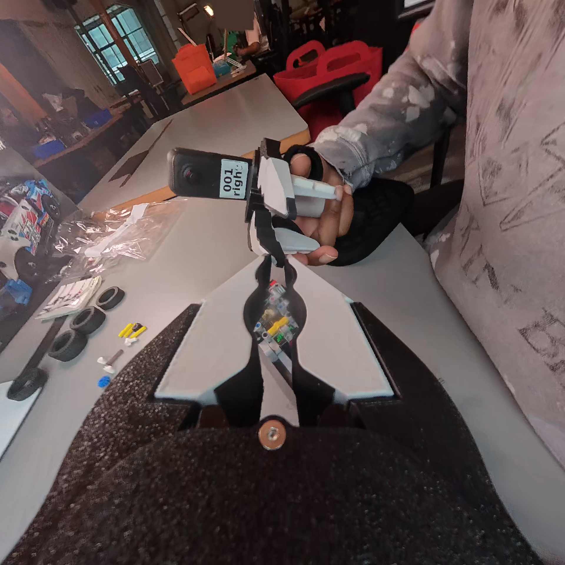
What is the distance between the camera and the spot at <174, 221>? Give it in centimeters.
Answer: 54.9 cm.
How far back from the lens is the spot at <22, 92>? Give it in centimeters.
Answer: 278.9 cm.
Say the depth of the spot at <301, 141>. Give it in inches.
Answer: 23.4 in.
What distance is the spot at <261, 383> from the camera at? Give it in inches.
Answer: 9.0 in.
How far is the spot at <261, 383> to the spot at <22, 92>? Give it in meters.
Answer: 4.607 m.
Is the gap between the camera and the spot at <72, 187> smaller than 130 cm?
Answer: No.
